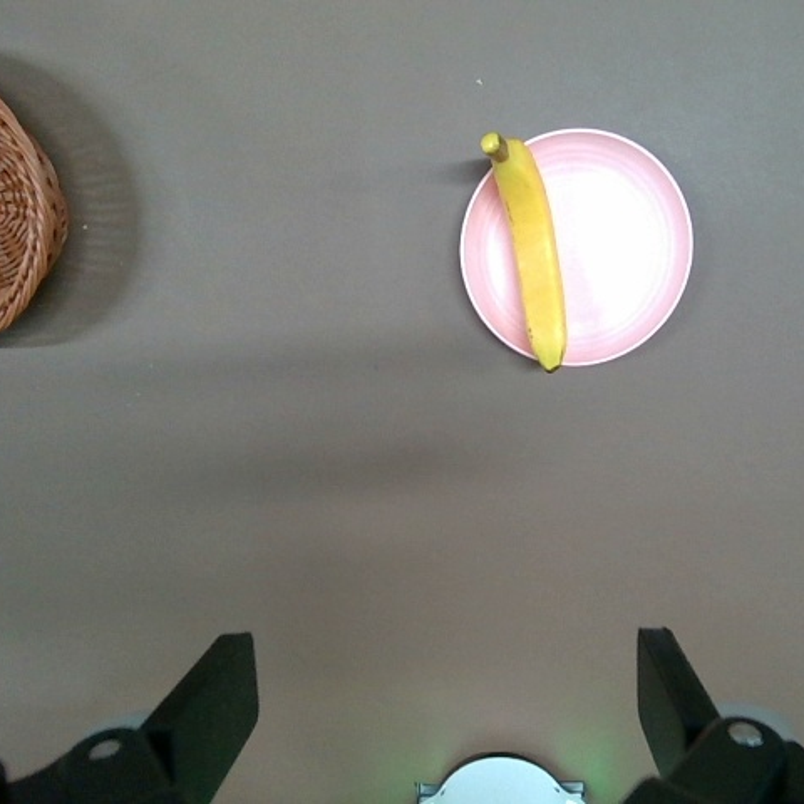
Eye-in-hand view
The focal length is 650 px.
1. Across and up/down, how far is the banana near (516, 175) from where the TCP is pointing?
3.5 cm to the right, 19.5 cm up.
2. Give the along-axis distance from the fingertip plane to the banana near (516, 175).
35.2 cm.
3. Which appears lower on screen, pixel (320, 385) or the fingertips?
The fingertips.
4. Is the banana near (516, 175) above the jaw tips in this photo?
Yes.
